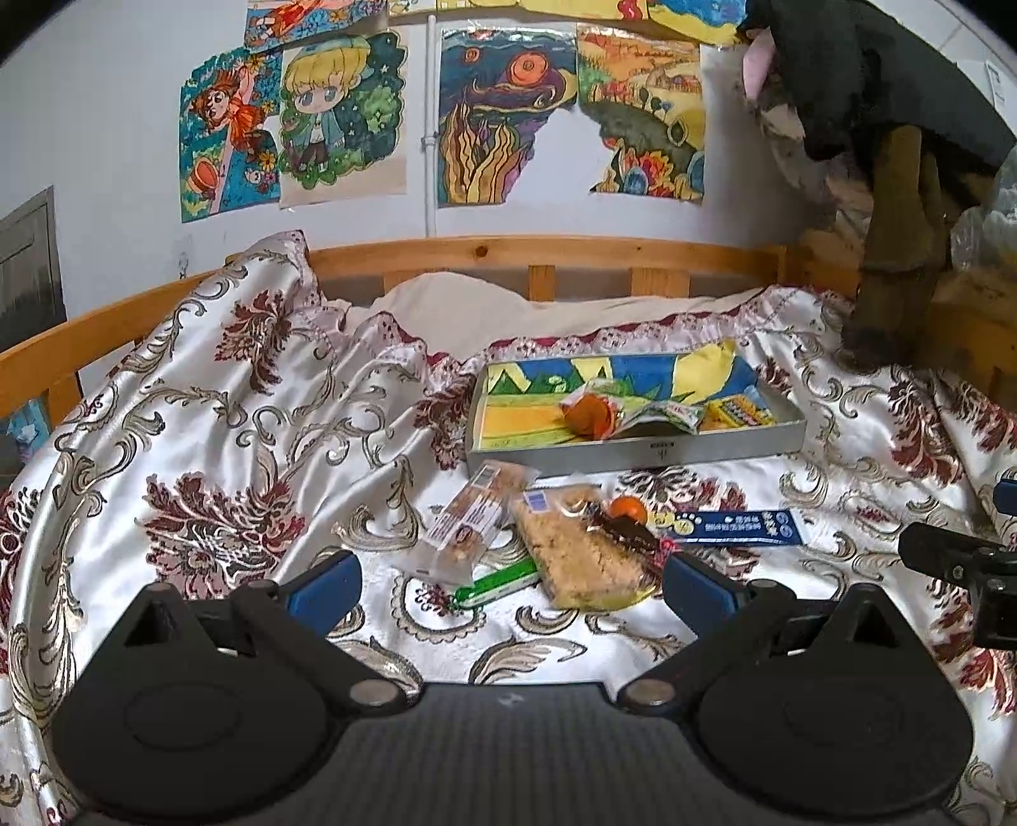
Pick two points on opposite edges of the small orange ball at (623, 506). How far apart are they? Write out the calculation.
Actual size ≈ 3.2 cm
Opposite edges: (609, 502), (647, 513)
Size in the image = √((647 - 609)² + (513 - 502)²) = 40 px
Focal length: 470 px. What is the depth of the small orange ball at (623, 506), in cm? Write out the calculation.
Distance = focal length · actual size / size in the image = 470 · 3.2 / 40 = 37.6 cm
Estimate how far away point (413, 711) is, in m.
0.055
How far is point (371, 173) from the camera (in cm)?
74.0
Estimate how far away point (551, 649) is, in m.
0.255
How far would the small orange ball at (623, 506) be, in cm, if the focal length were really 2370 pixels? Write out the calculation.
Distance = focal length · actual size / size in the image = 2370 · 3.2 / 40 = 189.6 cm
